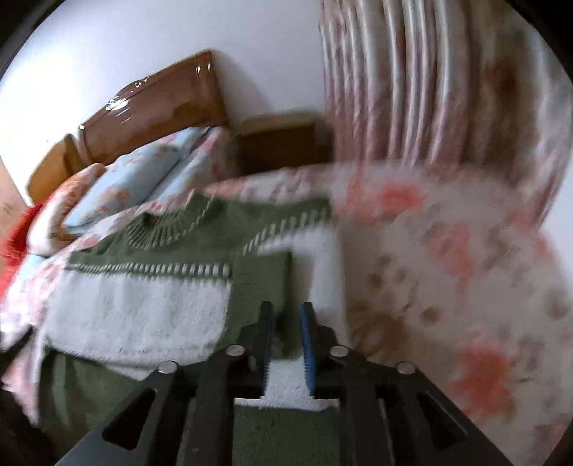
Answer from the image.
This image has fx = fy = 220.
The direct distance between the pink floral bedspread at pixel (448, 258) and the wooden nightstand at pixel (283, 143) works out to 1218 millimeters.
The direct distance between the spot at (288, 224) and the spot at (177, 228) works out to 147 millimeters.
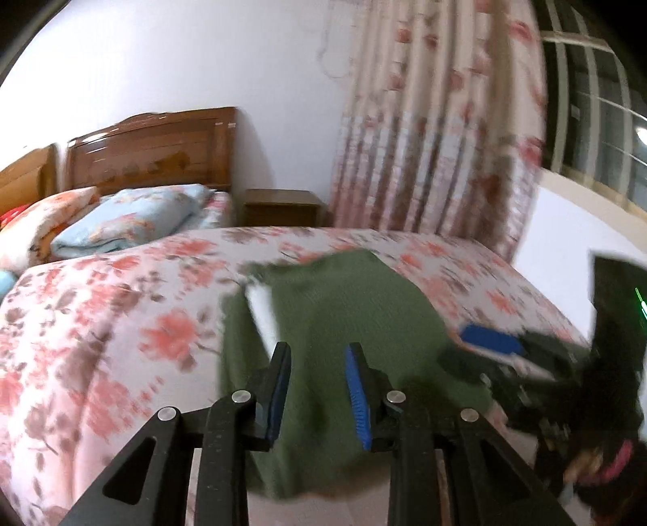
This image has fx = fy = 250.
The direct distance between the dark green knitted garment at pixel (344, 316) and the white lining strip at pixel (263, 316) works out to 65 millimeters.
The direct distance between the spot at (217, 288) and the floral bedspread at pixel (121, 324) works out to 141 millimeters.
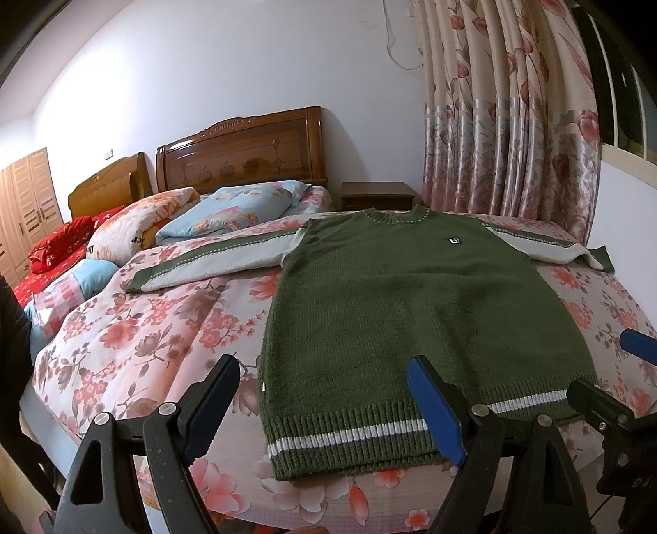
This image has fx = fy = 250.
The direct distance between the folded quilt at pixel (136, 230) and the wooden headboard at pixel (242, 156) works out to 1064 millimeters.
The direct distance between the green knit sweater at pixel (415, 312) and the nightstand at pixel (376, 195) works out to 1396 millimeters.
